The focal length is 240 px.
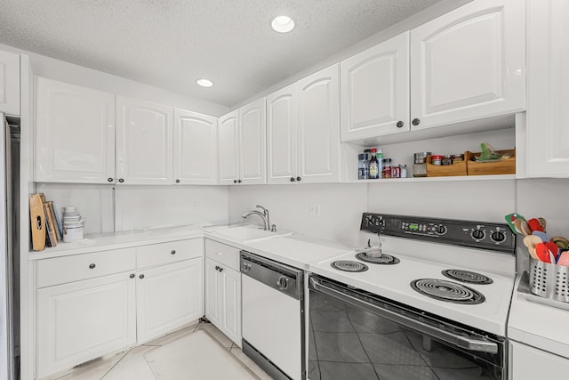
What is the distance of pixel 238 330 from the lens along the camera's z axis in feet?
6.30

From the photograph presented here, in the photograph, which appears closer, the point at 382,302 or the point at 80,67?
the point at 382,302

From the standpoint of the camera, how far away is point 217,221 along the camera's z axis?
310cm

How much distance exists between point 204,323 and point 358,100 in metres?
2.38

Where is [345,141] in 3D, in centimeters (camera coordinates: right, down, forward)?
(40, -32, 161)

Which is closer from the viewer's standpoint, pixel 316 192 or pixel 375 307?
pixel 375 307

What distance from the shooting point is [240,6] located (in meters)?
1.48

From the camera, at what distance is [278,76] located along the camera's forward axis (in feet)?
7.95

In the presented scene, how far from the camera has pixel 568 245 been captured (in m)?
1.03

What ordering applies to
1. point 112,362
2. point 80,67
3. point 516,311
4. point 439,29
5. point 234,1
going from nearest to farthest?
1. point 516,311
2. point 439,29
3. point 234,1
4. point 112,362
5. point 80,67

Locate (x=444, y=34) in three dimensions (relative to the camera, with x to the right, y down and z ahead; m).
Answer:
(0.77, -0.75, 1.17)

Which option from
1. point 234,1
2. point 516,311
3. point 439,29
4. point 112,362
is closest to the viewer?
point 516,311

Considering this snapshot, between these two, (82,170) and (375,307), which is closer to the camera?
(375,307)

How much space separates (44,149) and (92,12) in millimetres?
1000

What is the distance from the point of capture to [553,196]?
1.13 meters

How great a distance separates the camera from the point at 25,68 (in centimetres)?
150

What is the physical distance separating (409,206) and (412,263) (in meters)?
0.37

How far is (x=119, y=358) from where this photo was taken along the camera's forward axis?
1895 millimetres

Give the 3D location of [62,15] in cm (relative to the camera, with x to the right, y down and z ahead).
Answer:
(-140, -110, 154)

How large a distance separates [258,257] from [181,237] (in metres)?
0.89

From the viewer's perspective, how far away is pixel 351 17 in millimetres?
1591

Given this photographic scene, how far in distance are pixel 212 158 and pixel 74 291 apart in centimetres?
161

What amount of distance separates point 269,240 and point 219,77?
1.65m
